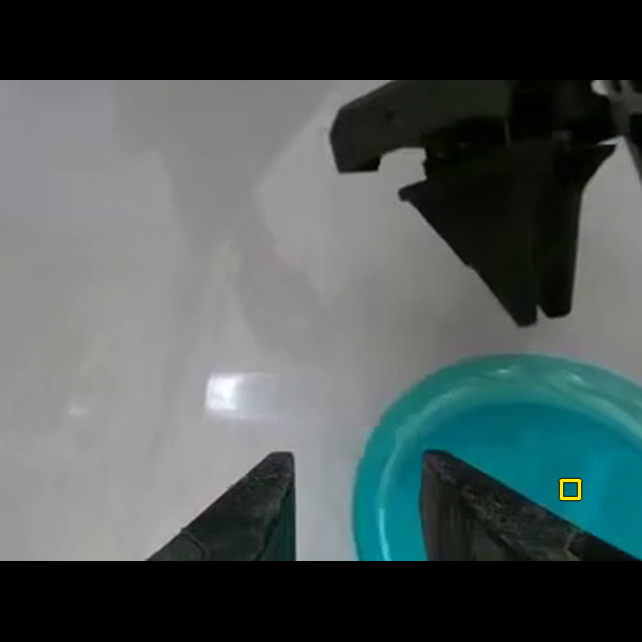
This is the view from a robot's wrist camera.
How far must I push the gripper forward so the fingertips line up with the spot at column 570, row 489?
5.7 inches
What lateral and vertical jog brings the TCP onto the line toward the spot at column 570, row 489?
right: 4.2 inches, down: 3.3 inches
